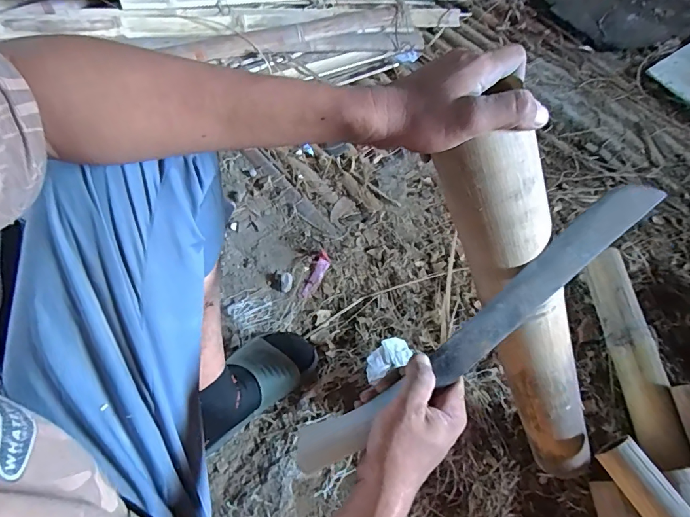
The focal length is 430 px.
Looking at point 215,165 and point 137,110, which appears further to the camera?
point 215,165

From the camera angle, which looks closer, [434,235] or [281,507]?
[281,507]

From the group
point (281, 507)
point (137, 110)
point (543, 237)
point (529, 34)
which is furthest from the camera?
point (529, 34)

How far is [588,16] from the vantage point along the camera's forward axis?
1384 millimetres

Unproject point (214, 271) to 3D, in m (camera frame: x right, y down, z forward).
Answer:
(-0.159, 0.016, 0.524)

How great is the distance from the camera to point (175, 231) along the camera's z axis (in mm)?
404

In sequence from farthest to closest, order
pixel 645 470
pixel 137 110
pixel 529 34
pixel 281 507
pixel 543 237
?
1. pixel 529 34
2. pixel 281 507
3. pixel 645 470
4. pixel 543 237
5. pixel 137 110

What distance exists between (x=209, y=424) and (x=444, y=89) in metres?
0.56

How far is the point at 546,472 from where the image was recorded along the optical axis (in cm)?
68.5

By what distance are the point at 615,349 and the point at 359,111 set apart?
708mm

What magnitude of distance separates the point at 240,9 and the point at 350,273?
0.73 m

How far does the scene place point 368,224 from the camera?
0.97m

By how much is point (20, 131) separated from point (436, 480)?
2.263 ft

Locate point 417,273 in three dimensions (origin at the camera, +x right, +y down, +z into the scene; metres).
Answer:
(0.153, 0.032, 0.903)

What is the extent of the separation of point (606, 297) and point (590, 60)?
2.873 feet

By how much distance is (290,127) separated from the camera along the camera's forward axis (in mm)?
327

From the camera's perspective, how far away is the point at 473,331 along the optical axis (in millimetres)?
393

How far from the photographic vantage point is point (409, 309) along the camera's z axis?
0.85 meters

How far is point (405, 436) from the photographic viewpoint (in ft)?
1.13

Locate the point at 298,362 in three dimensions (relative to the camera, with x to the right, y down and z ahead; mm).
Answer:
(-83, 187, 776)

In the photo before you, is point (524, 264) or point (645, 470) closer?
point (524, 264)

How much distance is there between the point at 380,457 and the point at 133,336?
24.8 centimetres

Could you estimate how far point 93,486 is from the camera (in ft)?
1.07
